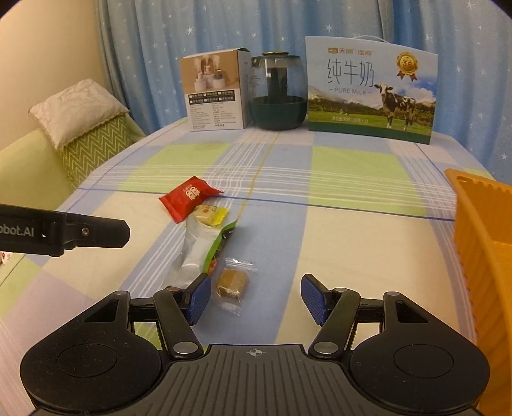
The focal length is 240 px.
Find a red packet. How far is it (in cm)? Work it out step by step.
Pixel: (191, 194)
Endpoints: (168, 211), (207, 183)
Apparent size = √((207 - 168)² + (211 - 183)²) = 48 px
Actual size ≈ 5.6 cm
Distance from the camera = focal length · actual size / apparent size = 240 · 5.6 / 48 = 28.0 cm
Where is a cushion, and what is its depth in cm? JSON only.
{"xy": [88, 152], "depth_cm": 88.6}
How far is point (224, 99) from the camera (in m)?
0.466
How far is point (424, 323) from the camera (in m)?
0.058
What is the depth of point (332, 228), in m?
0.229
